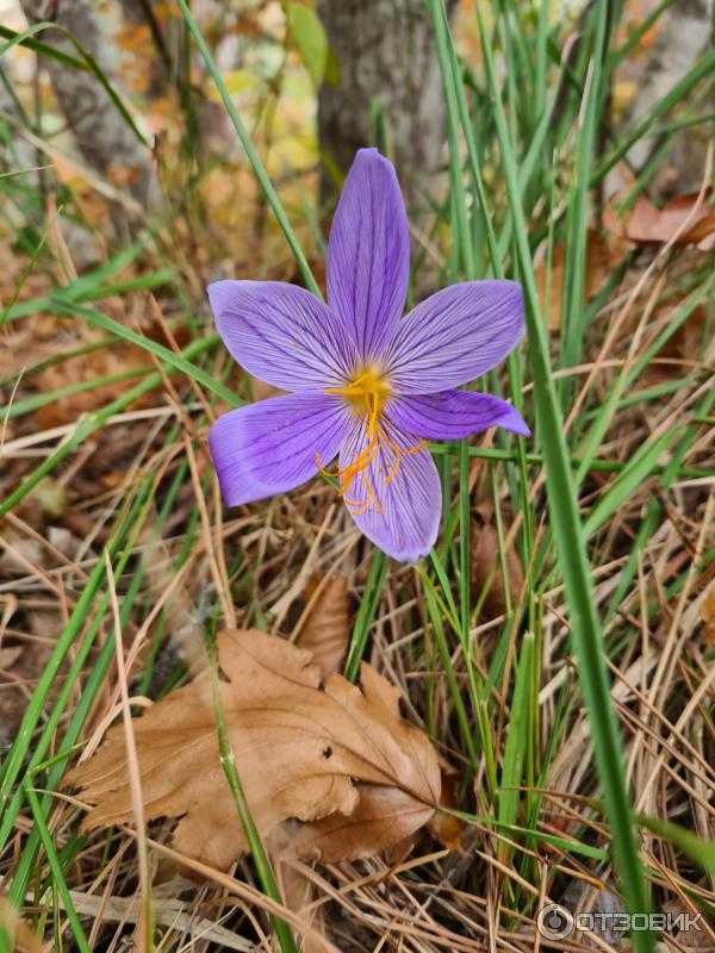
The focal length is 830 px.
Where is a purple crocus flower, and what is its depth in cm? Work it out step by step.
Location: (362, 371)
Edge pixels: (348, 510), (391, 167)
Size in the image = sqrt((391 - 348)**2 + (510 - 167)**2) = 346 px
True size ~ 6.4 cm
Distance = focal length * true size / size in the image = 830 * 6.4 / 346 = 15.4 cm
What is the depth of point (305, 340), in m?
0.160
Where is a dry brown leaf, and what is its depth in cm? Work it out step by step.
Location: (271, 758)
Edge pixels: (67, 776), (435, 754)
Size in the image = sqrt((435 - 67)**2 + (776 - 754)**2) = 369 px
True size ~ 7.1 cm
Distance = focal length * true size / size in the image = 830 * 7.1 / 369 = 16.0 cm
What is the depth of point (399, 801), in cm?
15.9
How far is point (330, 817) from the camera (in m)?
0.158
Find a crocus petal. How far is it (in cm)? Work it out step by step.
Location: (370, 254)
Edge pixels: (370, 149), (370, 359)
Size in the image = 359 - 149 = 210 px
True size ~ 3.8 cm
Distance = focal length * true size / size in the image = 830 * 3.8 / 210 = 15.0 cm
